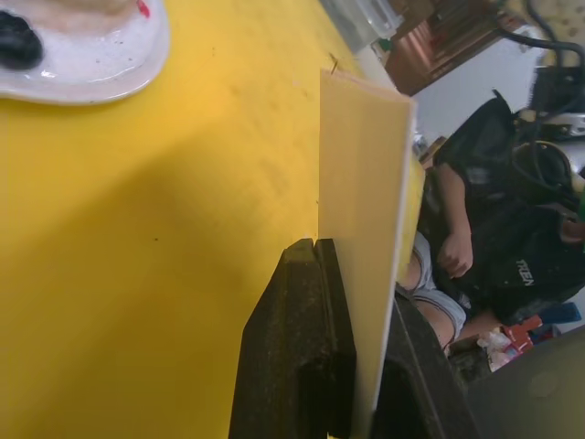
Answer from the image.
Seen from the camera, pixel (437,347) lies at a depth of 6.1 centimeters.
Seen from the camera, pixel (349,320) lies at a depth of 6.1 centimeters.
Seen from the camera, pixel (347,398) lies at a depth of 5.8 centimeters.
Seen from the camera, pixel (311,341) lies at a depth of 5.7 centimeters.
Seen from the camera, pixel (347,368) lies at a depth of 5.7 centimeters.
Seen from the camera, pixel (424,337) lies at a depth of 6.2 centimeters.
